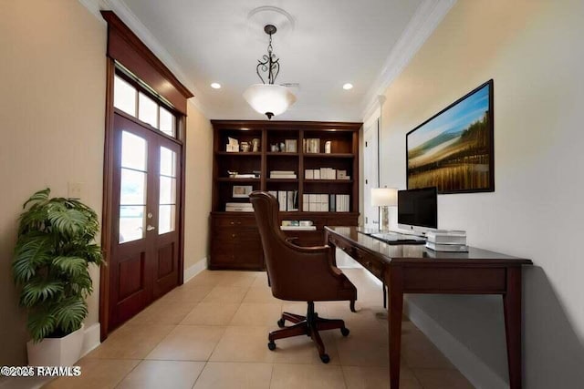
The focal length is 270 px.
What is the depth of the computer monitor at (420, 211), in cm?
188.3
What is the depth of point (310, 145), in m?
4.578
